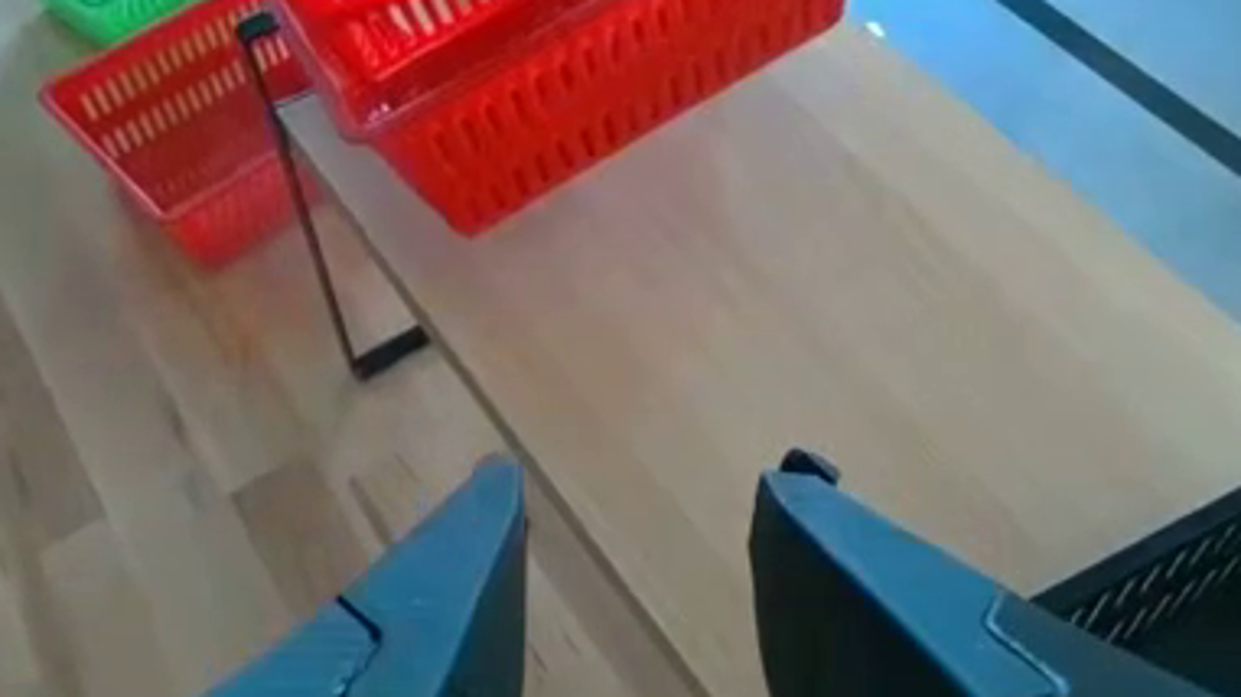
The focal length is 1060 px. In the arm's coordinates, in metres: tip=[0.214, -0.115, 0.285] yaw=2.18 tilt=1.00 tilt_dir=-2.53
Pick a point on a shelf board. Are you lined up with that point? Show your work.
Shelf board: at (884, 324)
Where the gripper would land if lowered straight down: below the picture
Error right in the picture ≈ 0.088 m
Error up in the picture ≈ 0.137 m
Picture right, in the arm's axes = (cos(yaw), sin(yaw)) = (cos(2.18), sin(2.18)) = (-0.572, 0.820)
Picture up, in the arm's axes = (-sin(yaw), cos(yaw)) = (-0.820, -0.572)
Move = error right × picture right + error up × picture up = 0.088 × (-0.572, 0.820) + 0.137 × (-0.820, -0.572) = (-0.163, -0.006) m
Goal = tip + move = (0.214, -0.115) + (-0.163, -0.006) = (0.051, -0.121) m
Length of the move = √((-0.163)² + (-0.006)²) = 0.163 m
Lined up (within 0.02 m)? 0.163 ≥ 0.02, so no
